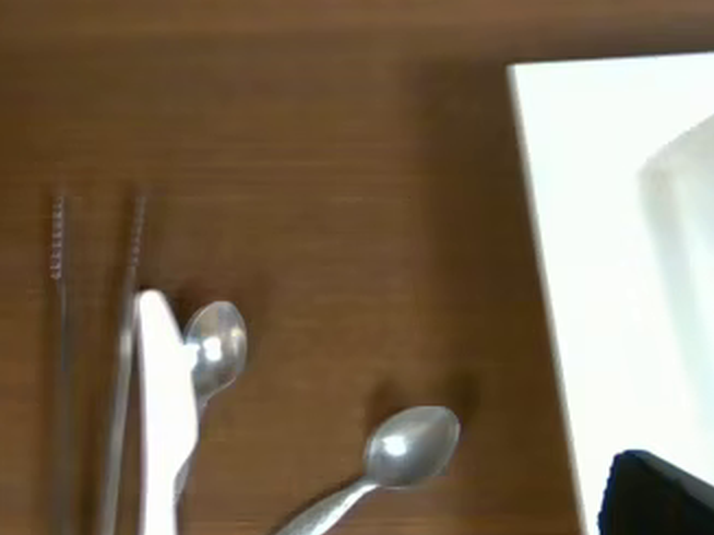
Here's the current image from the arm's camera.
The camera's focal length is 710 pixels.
Input: If I drag the spoon at <413, 440> straight away from the white plastic utensil at <167, 361>, which way does it move in the image, left or right?
a) left
b) right
Output: b
Input: An arrow in the image starts at the spoon at <413, 440> and ends at the white plastic utensil at <167, 361>. Ignoring vertical movement, which way does it point, left or right?
a) left
b) right
Output: a
